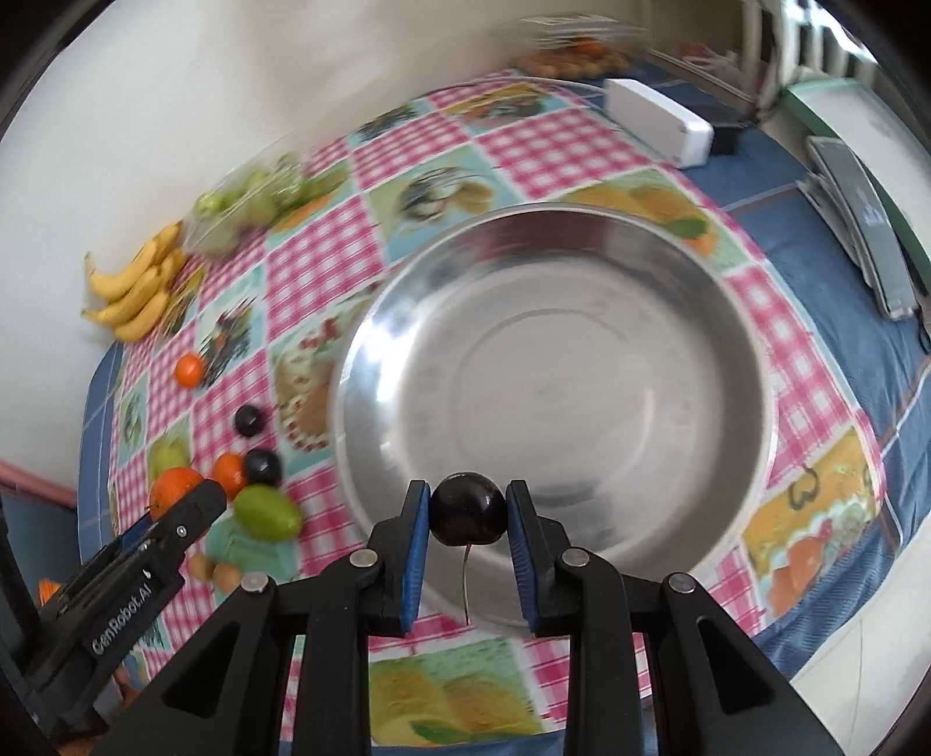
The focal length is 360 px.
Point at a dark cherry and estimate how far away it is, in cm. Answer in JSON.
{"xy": [466, 505], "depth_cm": 10.7}
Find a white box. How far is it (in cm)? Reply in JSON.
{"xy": [664, 124], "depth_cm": 19.4}
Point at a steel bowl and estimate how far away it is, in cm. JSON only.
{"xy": [560, 348], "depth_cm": 19.7}
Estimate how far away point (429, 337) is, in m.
0.221
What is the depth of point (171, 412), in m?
0.301
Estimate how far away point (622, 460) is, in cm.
16.8
